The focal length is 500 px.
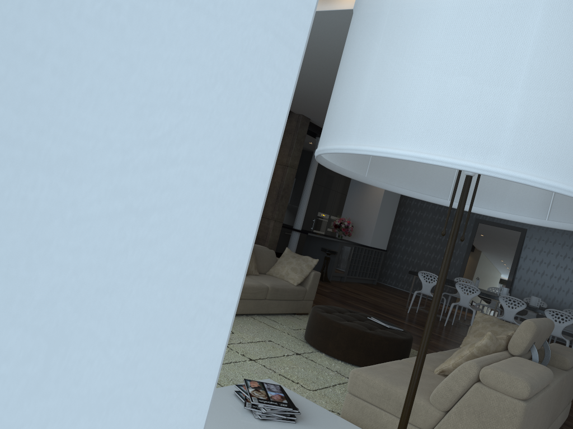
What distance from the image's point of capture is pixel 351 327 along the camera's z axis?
4548 mm

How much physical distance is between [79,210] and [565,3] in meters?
0.84

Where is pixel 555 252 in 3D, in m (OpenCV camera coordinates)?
(6.12, 0.86, 11.27)

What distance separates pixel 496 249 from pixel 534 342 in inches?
364

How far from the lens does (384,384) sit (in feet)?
9.82

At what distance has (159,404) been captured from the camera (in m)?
0.25

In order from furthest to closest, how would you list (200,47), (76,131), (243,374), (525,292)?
(525,292) > (243,374) > (200,47) > (76,131)

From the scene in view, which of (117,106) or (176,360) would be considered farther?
(176,360)

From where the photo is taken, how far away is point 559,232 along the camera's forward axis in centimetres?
1129

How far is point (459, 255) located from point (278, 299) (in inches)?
320

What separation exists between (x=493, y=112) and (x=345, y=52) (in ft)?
1.28

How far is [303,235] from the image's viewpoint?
13.7 metres

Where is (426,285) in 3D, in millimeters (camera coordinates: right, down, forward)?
(2535, 1290, 8974)

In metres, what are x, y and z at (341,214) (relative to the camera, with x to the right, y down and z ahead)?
(1.65, -0.01, 15.03)

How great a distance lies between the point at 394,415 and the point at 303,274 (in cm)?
326

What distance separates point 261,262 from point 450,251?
521 centimetres

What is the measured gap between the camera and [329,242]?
11.1 metres

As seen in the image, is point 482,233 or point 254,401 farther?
point 482,233

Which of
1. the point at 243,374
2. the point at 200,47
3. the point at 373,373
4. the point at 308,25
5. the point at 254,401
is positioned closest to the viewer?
the point at 200,47

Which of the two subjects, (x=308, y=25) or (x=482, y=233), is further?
(x=482, y=233)

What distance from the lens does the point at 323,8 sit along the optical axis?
431 cm

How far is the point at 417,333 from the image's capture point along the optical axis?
7246 millimetres

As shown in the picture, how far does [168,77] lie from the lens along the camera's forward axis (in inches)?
8.5
